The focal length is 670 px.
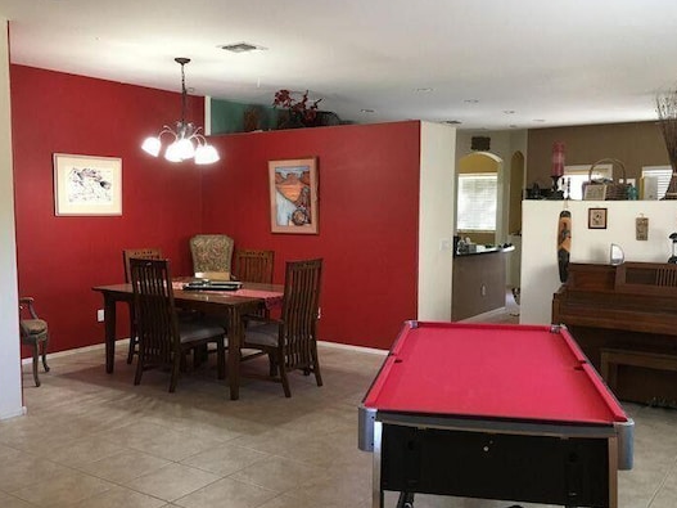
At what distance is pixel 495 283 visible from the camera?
8733 mm

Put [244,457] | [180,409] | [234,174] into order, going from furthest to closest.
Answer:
1. [234,174]
2. [180,409]
3. [244,457]

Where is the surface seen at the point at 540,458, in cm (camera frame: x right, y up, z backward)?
(62, -63, -206)

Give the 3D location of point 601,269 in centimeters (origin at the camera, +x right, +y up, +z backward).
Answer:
(191, -11, -489)

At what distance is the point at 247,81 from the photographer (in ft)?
21.4

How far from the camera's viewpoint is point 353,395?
5.01m

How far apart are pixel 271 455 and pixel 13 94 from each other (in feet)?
12.9

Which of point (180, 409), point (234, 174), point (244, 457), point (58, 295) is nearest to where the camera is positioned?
point (244, 457)

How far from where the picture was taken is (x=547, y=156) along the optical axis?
10.7m

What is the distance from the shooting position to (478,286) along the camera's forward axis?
8.26 metres

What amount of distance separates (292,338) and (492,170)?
7609 millimetres

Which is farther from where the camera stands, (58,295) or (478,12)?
(58,295)

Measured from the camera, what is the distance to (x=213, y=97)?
24.6ft

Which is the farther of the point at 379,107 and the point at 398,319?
the point at 379,107

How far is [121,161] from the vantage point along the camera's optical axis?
6.63 metres

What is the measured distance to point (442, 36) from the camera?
4.70 metres

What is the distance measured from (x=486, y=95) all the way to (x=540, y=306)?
2779 millimetres

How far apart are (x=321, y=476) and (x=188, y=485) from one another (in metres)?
0.69

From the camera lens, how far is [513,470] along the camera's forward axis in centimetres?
208

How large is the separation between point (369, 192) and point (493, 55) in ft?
5.69

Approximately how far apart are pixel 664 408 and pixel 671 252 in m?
1.13

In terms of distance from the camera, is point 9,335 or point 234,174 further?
point 234,174

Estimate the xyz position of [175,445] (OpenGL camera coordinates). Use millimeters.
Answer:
(-964, -1131, -3952)
